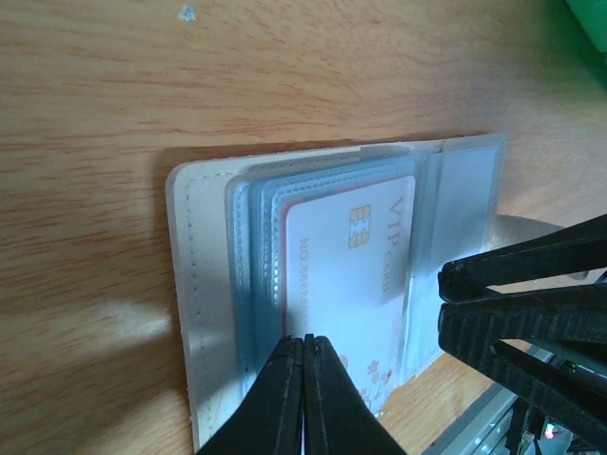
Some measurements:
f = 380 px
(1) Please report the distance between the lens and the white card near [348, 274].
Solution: approx. 10.6 centimeters
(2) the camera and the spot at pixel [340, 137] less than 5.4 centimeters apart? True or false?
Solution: false
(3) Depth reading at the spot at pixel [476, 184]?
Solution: approx. 15.9 centimeters
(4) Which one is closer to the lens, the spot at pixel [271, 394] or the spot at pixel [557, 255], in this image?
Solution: the spot at pixel [271, 394]
